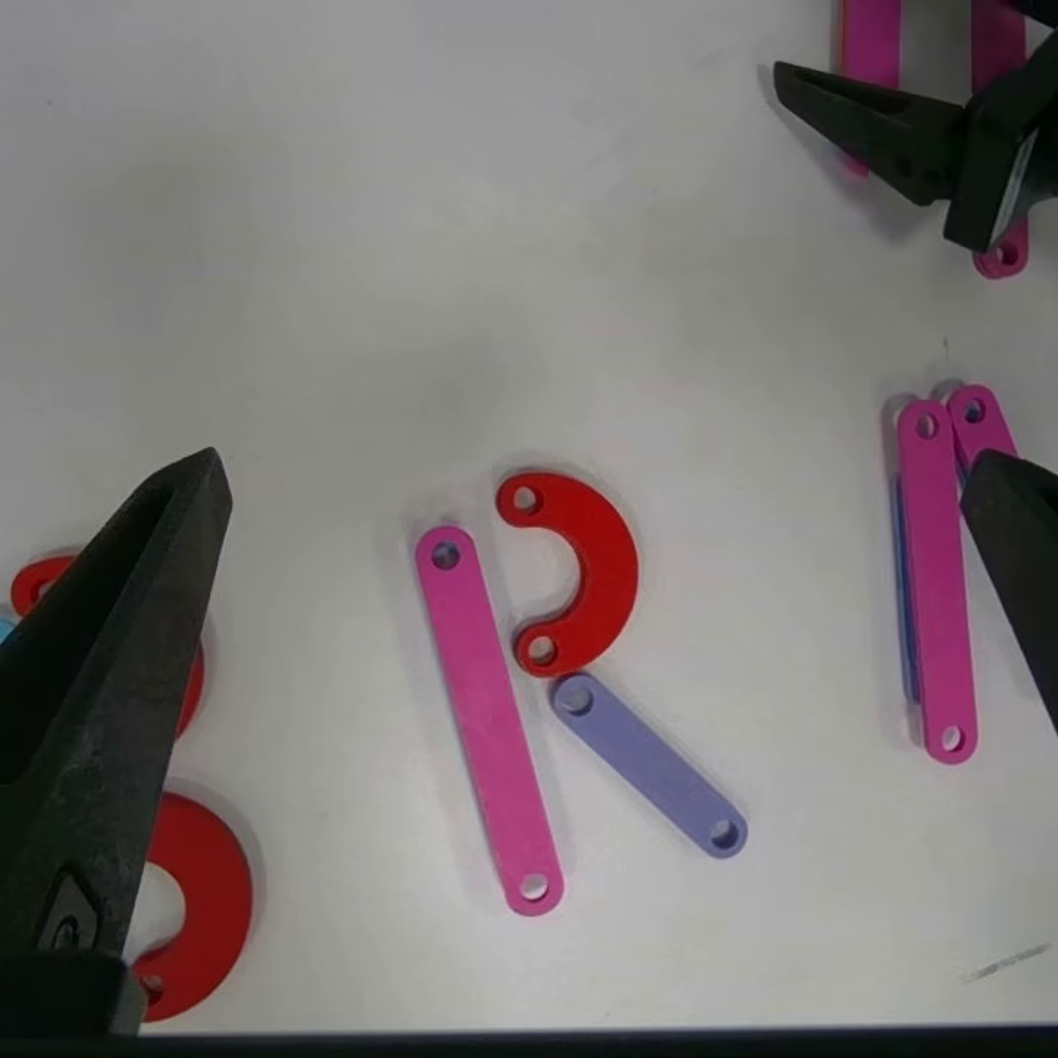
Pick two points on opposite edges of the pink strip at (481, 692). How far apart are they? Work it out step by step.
Real size ~ 13.1 cm
Endpoints: (439, 528), (538, 912)
Size in pixels = sqrt((538 - 439)**2 + (912 - 528)**2) = 397 px
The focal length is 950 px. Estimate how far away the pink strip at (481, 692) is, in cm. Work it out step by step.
Distance = focal length * real size / size in pixels = 950 * 13.1 / 397 = 31.3 cm
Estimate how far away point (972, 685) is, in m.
0.340
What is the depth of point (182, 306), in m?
0.303
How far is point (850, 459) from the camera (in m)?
0.342
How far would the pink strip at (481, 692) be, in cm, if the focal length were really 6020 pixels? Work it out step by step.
Distance = focal length * real size / size in pixels = 6020 * 13.1 / 397 = 198.6 cm
